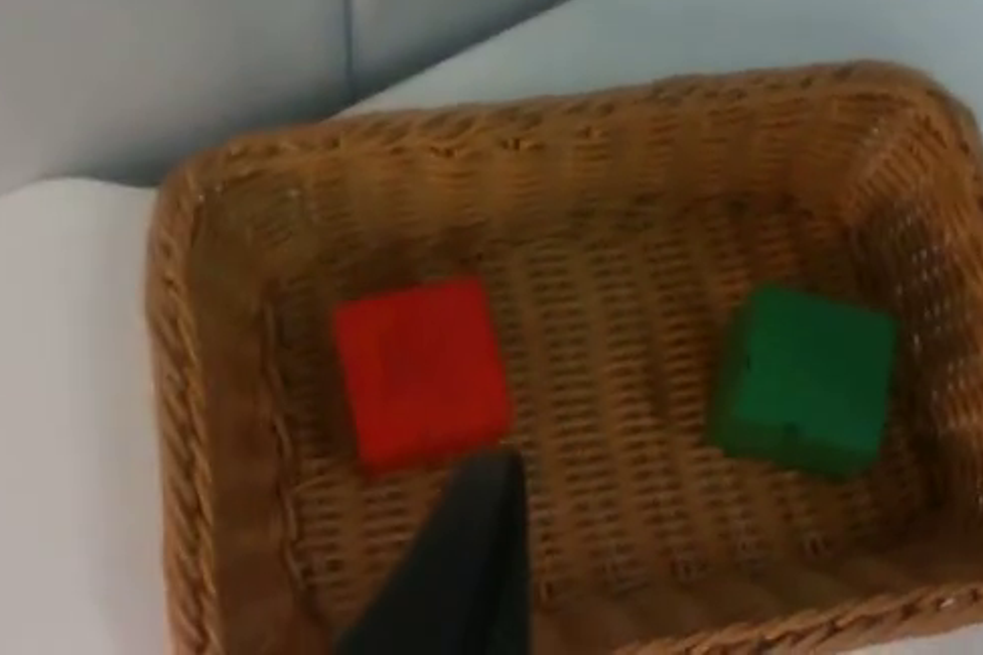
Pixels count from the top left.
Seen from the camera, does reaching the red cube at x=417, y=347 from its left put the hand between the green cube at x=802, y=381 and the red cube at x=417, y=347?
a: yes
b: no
b

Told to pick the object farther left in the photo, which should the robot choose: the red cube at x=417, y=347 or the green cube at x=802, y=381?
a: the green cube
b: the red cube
b

